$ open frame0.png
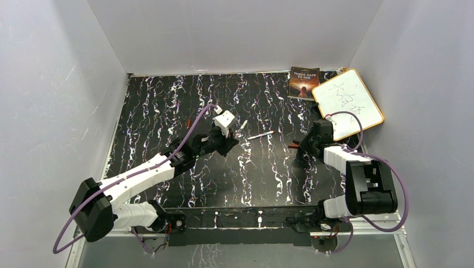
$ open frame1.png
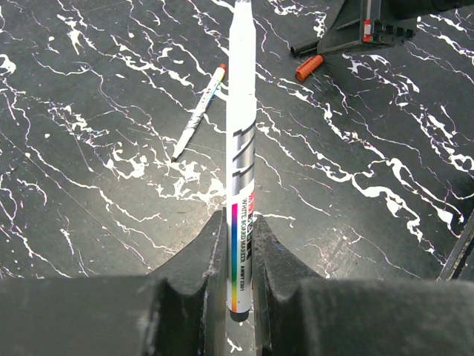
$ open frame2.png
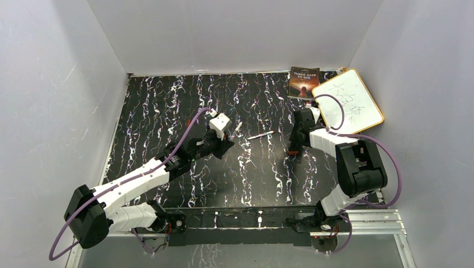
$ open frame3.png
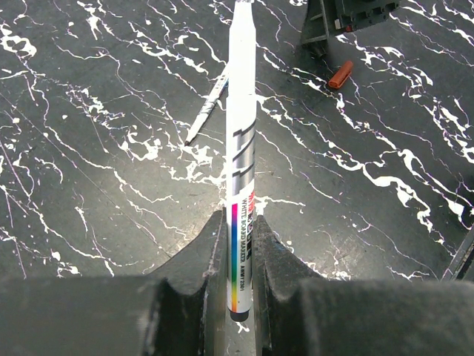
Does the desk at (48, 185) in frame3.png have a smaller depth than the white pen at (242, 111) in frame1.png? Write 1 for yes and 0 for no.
0

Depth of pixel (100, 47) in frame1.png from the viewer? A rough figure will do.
379 mm

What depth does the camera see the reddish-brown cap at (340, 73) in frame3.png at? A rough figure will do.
383 mm

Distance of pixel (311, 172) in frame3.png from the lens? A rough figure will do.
348 mm

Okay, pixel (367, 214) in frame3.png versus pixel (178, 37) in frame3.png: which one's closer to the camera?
pixel (367, 214) in frame3.png

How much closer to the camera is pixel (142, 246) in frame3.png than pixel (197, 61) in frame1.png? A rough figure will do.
76 mm

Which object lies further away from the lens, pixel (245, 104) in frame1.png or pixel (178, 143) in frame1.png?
pixel (178, 143) in frame1.png

